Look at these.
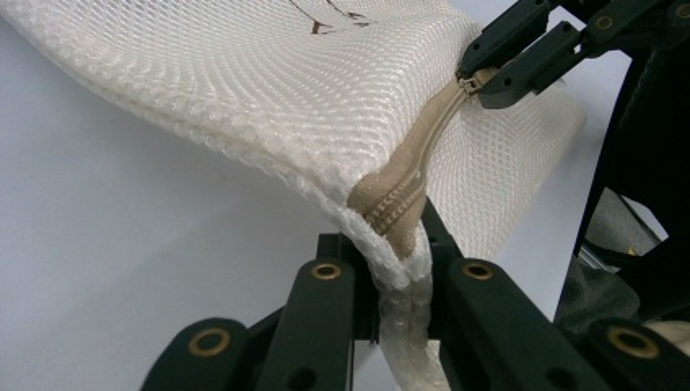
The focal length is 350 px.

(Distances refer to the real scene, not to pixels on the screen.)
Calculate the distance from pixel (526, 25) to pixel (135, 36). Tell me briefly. As the crow flies, pixel (526, 25) to pixel (135, 36) is 15 cm.
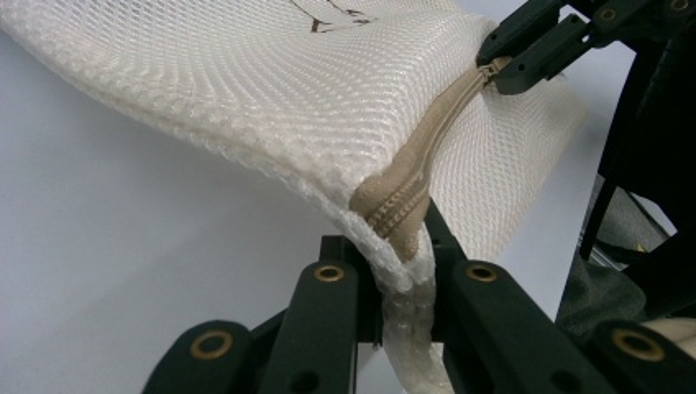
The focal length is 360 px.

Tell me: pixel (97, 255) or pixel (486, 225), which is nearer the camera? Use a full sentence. For pixel (97, 255) versus pixel (486, 225), closer to the camera is pixel (97, 255).
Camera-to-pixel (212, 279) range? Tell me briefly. The depth at pixel (212, 279) is 12 cm.
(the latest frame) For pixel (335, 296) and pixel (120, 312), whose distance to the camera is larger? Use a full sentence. Of the two, pixel (335, 296) and pixel (120, 312), the farther is pixel (120, 312).
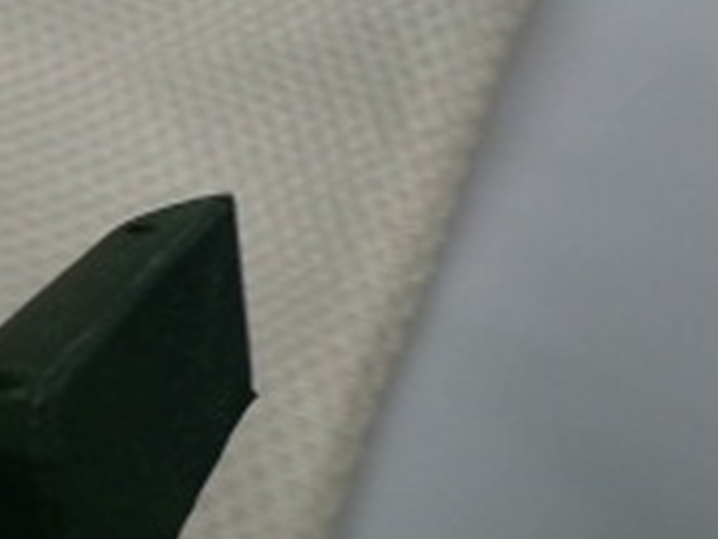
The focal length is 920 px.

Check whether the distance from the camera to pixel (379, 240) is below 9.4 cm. No.
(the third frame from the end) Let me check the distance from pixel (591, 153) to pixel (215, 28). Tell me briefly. Pixel (591, 153) and pixel (215, 28) sit about 27 cm from each other.
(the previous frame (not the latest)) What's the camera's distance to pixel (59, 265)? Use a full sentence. Relative to the camera, pixel (59, 265) sits at a depth of 10 cm.
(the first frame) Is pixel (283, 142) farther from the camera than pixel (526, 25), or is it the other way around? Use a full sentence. Seen from the camera, of pixel (283, 142) and pixel (526, 25) the further one is pixel (526, 25).
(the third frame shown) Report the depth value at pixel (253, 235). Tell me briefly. From the lens, pixel (253, 235) is about 16 cm away.
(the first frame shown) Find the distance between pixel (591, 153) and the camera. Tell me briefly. In camera coordinates, pixel (591, 153) has a depth of 26 cm.
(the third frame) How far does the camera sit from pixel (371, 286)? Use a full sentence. Seen from the camera, pixel (371, 286) lies at a depth of 15 cm.
